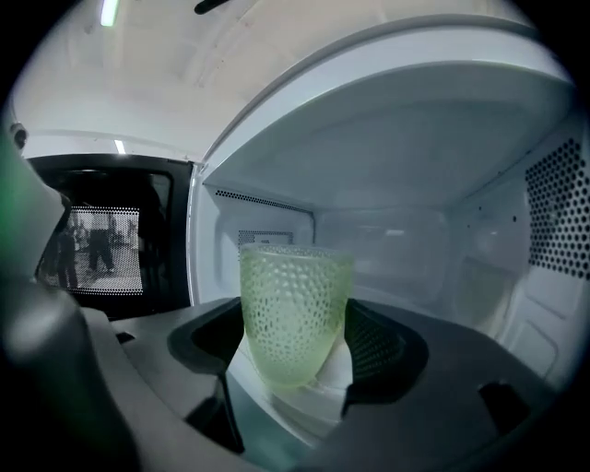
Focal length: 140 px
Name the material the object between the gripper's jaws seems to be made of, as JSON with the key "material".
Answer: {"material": "translucent plastic or glass"}
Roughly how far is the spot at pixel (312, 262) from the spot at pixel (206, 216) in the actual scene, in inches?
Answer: 6.0 in.
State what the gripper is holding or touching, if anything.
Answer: A pale green textured cup
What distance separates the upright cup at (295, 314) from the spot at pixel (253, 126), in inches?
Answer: 4.3 in.
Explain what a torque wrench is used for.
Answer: A torque wrench is used to tighten nuts and bolts to a specific torque.
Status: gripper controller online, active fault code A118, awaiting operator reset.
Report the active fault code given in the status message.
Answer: Fault code A118
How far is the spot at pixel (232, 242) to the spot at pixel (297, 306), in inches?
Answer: 6.3 in.
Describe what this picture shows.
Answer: A wrist-camera view shows a gripper with dark jaws around a pale green textured cup, in front of the white interior of an open microwave.
